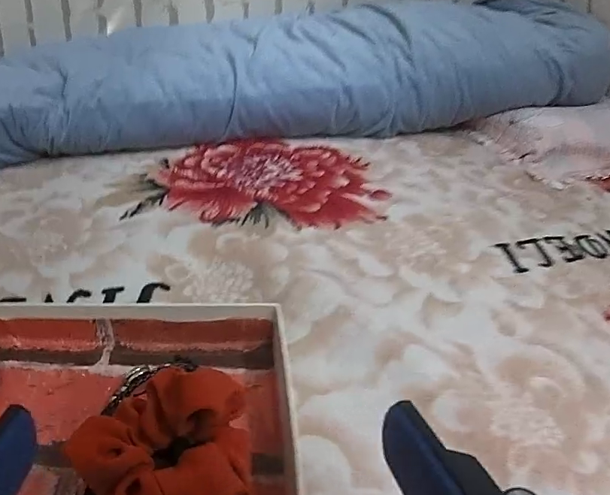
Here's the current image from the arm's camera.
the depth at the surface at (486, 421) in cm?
26.1

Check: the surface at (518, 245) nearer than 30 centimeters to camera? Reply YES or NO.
NO.

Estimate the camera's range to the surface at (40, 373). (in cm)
26.8

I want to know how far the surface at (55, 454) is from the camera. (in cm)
21.8

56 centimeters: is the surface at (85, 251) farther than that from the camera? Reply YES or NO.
NO.

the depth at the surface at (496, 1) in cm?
86.6

